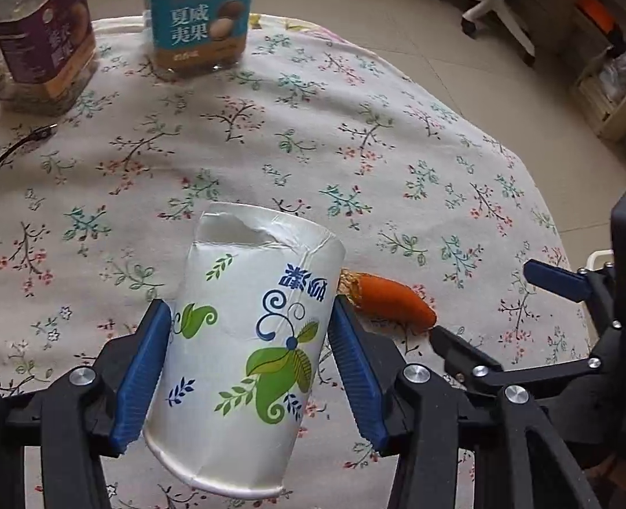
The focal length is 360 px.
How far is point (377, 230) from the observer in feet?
0.91

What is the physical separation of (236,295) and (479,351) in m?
0.13

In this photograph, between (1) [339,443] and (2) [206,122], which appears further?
(2) [206,122]

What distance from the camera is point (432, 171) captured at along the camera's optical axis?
0.32 m

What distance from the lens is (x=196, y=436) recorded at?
8.7 cm

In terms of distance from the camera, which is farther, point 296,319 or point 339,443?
point 339,443

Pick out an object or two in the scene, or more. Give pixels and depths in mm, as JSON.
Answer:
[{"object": "paper cup", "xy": [242, 357], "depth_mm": 95}, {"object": "purple-labelled jar", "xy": [37, 15], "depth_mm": 154}]

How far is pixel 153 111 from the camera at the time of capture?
0.874ft

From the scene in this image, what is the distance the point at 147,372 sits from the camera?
0.09 metres

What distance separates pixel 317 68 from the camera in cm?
33.9

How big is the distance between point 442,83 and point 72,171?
3.046ft

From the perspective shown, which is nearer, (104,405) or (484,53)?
(104,405)

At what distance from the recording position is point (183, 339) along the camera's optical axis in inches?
3.91

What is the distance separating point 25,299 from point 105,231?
78 millimetres

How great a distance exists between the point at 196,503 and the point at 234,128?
0.918 ft

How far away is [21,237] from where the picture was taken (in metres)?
0.20

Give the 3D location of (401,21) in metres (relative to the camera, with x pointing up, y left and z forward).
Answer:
(0.748, -0.326, 0.976)

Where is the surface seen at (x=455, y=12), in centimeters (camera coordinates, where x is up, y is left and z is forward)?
(97.1, -65.2, 116.1)
